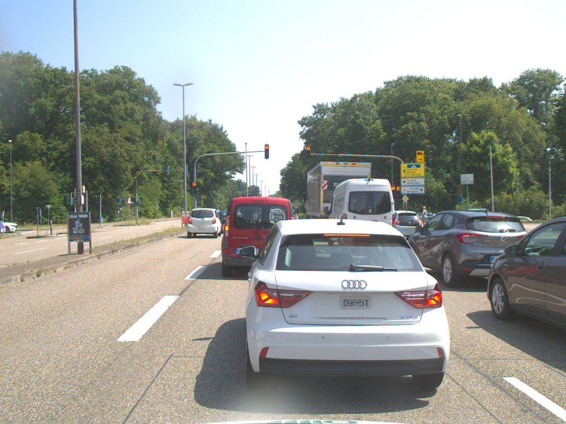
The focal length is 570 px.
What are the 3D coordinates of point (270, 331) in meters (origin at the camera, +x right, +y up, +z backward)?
(-0.10, -0.89, -4.49)

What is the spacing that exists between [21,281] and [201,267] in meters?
4.73

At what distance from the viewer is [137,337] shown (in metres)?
6.79

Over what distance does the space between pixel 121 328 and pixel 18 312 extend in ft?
7.06

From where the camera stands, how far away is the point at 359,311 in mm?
4619

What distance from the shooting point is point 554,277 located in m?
6.89

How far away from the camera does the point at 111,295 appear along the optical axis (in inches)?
395

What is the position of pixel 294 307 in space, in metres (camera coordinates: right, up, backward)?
(0.09, -0.71, -4.46)

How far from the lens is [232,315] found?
8.36 meters

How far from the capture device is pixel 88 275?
13096mm

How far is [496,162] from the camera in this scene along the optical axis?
47378 millimetres

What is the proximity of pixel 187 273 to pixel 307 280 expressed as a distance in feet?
31.1

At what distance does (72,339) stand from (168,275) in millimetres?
6503

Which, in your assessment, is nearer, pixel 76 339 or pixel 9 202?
pixel 76 339

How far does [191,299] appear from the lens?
9664mm

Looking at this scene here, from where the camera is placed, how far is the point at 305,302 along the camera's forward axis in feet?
14.6

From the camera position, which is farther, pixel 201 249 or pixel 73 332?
pixel 201 249

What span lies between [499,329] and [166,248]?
53.9 ft

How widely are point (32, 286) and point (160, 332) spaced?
198 inches

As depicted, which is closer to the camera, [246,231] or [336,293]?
[336,293]

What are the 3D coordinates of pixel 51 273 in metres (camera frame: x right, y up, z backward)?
(-5.29, -1.34, -13.05)

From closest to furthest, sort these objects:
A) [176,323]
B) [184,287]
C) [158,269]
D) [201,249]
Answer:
[176,323]
[184,287]
[158,269]
[201,249]

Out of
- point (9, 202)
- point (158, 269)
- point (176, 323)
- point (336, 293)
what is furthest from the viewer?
point (9, 202)
